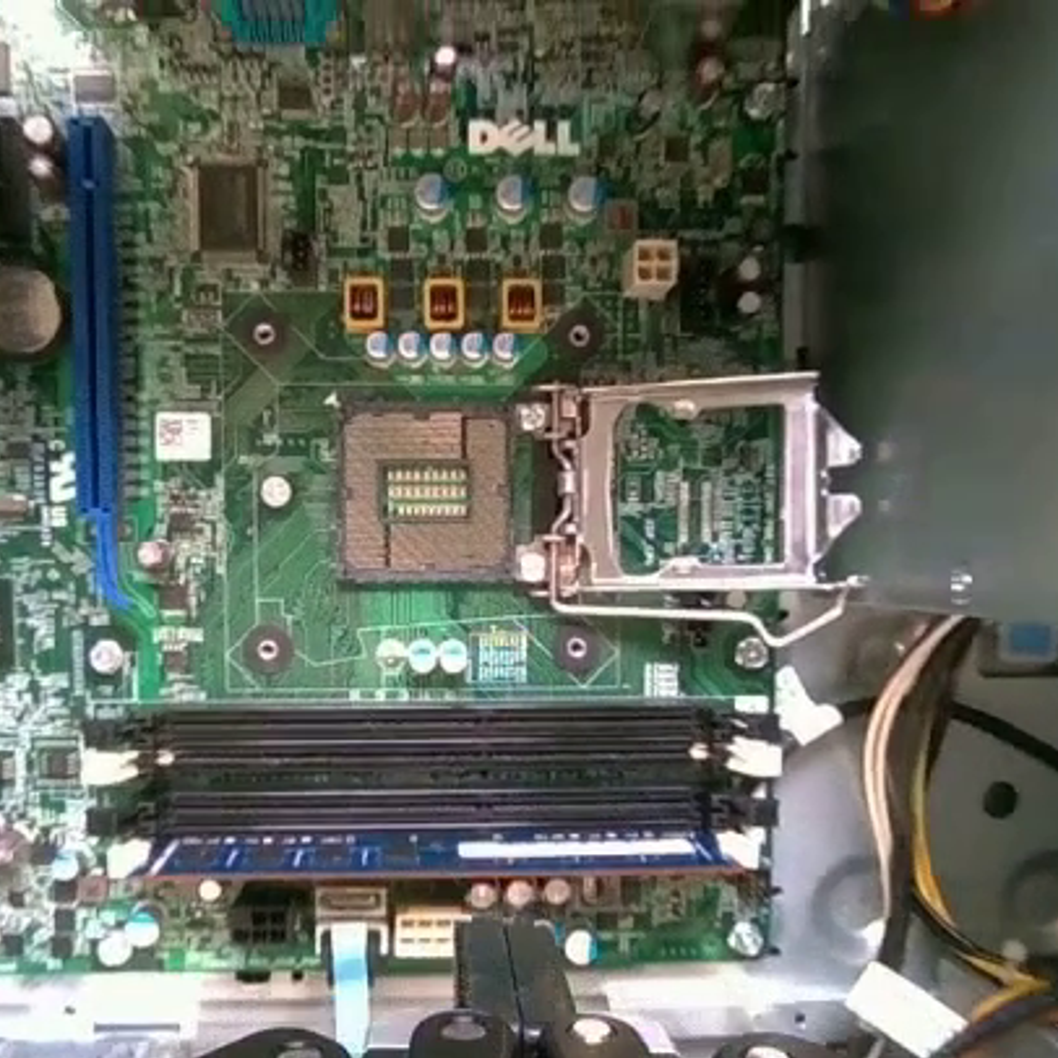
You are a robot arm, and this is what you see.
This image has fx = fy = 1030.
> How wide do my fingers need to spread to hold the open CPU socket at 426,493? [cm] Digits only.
4.0
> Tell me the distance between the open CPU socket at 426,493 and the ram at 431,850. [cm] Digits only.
8.4
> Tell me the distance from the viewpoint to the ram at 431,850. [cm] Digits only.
23.7
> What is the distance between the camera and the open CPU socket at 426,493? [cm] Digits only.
24.7
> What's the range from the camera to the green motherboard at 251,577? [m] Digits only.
0.248
